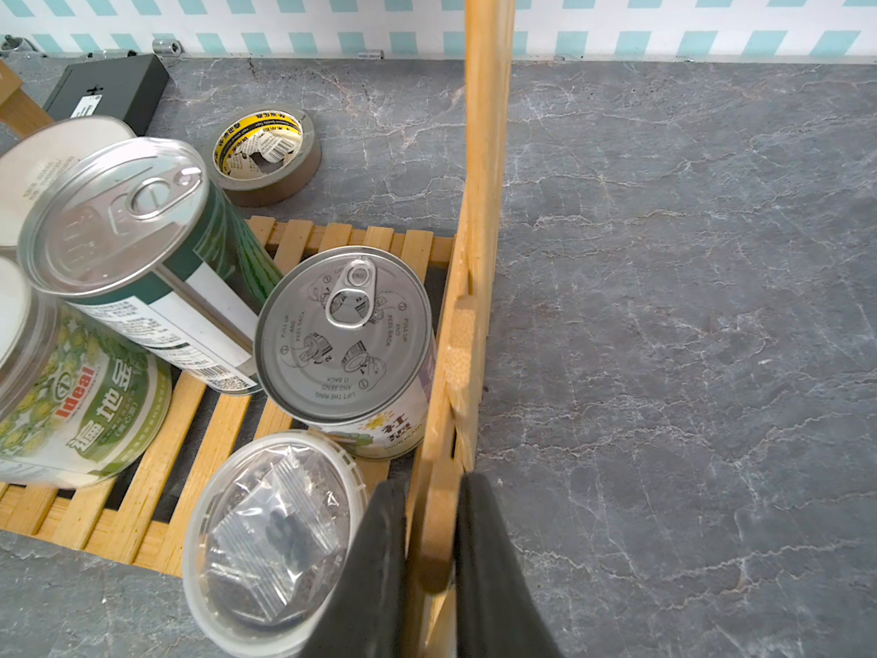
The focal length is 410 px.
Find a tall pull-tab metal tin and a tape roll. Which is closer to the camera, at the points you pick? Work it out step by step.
Tall pull-tab metal tin: pixel (138, 243), depth ≈ 16.4 cm
Tape roll: pixel (269, 134), depth ≈ 37.2 cm
Compare the depths: 16.4 < 37.2
Answer: tall pull-tab metal tin
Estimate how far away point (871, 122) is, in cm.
33.3
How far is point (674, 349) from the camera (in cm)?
25.8
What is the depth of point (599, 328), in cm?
26.9
